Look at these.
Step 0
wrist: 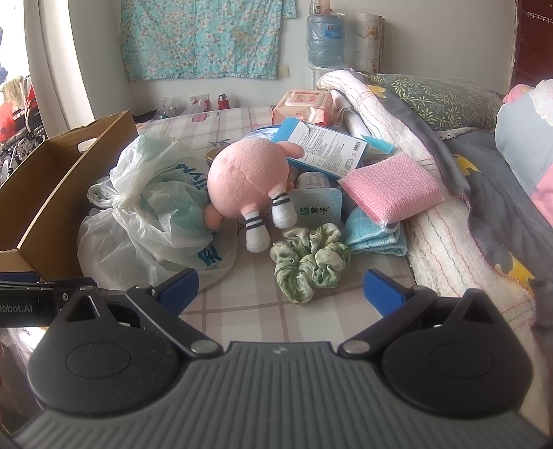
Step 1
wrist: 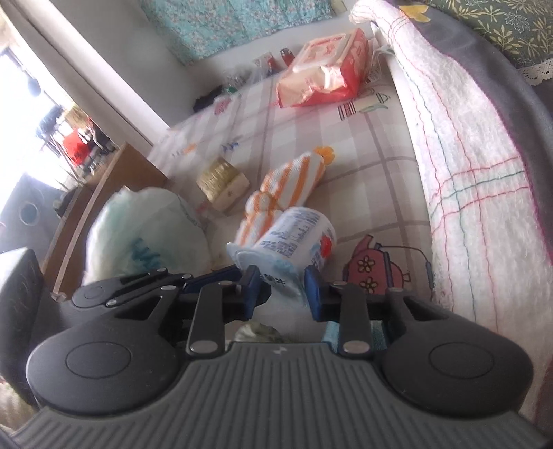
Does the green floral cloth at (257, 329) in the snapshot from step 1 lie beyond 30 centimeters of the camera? no
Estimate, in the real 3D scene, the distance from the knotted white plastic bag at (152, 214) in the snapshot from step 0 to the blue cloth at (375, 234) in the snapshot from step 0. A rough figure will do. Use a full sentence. The Euclidean distance from the knotted white plastic bag at (152, 214) in the snapshot from step 0 to the blue cloth at (375, 234) in the snapshot from step 0 measures 25 centimeters.
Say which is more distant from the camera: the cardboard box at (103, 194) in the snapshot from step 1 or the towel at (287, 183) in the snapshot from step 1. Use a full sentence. Of the cardboard box at (103, 194) in the snapshot from step 1 and the towel at (287, 183) in the snapshot from step 1, the more remote from the camera is the cardboard box.
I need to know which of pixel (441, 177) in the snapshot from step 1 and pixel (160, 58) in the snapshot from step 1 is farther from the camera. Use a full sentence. Seen from the camera, of pixel (441, 177) in the snapshot from step 1 and pixel (160, 58) in the snapshot from step 1 the further one is pixel (160, 58) in the snapshot from step 1.
